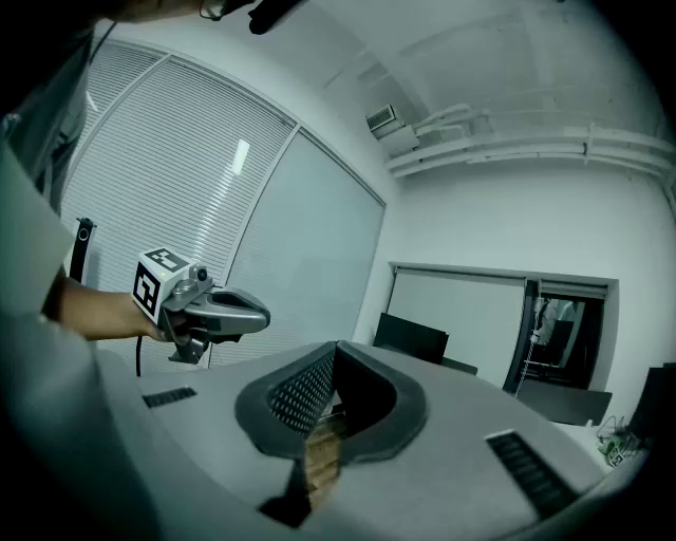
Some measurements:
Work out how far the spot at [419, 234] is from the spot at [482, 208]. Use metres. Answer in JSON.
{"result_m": 0.701}
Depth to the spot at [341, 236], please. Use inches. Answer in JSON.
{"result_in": 53.4}
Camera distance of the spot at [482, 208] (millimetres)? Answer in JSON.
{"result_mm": 1200}
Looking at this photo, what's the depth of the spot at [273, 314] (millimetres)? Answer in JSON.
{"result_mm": 1009}
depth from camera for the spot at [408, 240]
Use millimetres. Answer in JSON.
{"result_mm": 1733}
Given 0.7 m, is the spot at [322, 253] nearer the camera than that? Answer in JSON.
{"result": false}
